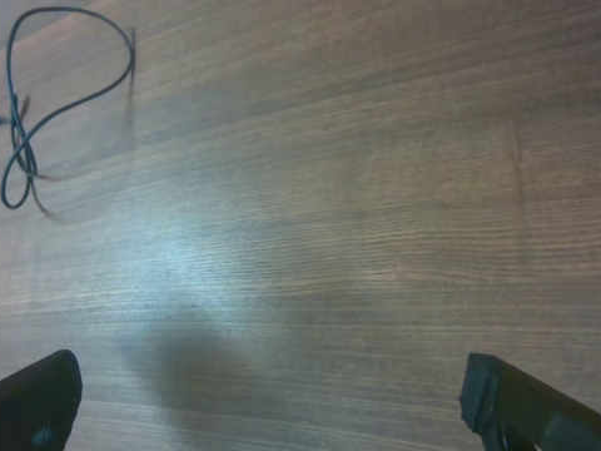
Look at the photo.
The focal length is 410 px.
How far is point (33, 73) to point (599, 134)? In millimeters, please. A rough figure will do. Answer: 599
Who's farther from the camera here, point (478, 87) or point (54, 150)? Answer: point (54, 150)
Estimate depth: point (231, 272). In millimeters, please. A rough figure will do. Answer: 312
